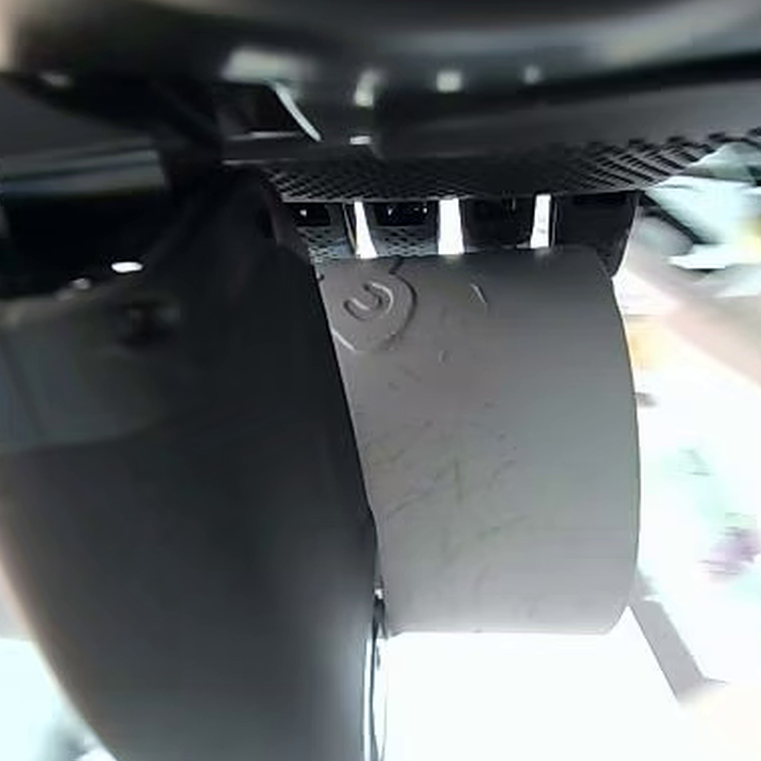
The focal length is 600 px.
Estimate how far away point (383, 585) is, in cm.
8.8
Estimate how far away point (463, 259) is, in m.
0.099
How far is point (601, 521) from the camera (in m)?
0.088
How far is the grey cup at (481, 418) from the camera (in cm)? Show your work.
Actual span ≈ 5.8 cm
Edges: (471, 257), (495, 632)
Apparent span = √((495 - 471)² + (632 - 257)²) = 376 px
Distance from the camera = focal length · actual span / apparent span = 600 · 5.8 / 376 = 9.3 cm
